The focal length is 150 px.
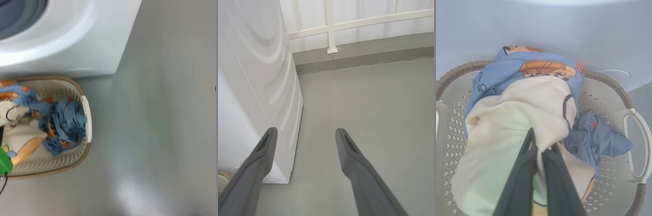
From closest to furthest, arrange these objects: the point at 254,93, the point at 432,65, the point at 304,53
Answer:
the point at 254,93, the point at 432,65, the point at 304,53

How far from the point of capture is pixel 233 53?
0.209 m

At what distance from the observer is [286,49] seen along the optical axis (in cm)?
50.5

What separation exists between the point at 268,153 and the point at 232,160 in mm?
339

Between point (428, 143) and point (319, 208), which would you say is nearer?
point (319, 208)

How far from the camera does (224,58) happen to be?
7.48 inches

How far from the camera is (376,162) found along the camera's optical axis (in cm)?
47.7

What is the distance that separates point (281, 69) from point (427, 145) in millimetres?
505

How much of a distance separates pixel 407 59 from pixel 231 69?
0.971 m

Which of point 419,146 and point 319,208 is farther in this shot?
point 419,146

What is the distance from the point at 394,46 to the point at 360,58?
0.710 ft

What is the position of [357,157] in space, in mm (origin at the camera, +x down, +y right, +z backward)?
(26, 16, -82)

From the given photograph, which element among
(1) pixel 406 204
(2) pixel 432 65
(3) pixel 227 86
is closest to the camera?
(3) pixel 227 86

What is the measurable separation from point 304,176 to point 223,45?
41.3 centimetres

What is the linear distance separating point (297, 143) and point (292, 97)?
0.177 m

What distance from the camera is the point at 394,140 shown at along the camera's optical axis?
534mm

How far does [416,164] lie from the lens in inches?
18.17

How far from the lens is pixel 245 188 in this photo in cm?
5.8

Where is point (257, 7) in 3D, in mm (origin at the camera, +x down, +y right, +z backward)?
(-218, -146, -297)

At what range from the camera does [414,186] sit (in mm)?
418

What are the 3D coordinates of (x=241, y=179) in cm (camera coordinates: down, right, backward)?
(3.1, -3.6, -5.9)

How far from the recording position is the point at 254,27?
27.8 cm

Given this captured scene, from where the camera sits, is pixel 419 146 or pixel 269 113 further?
pixel 419 146
